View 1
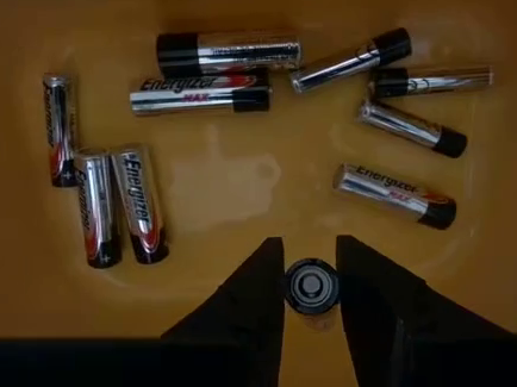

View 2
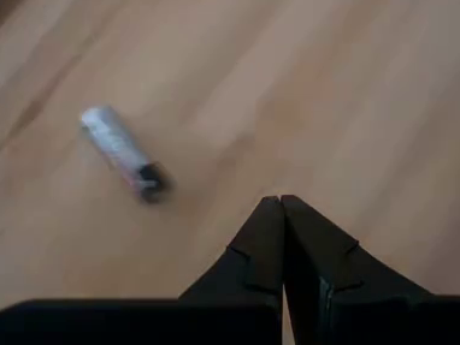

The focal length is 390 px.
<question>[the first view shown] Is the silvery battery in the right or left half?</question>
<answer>left</answer>
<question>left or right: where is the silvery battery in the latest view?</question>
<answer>left</answer>
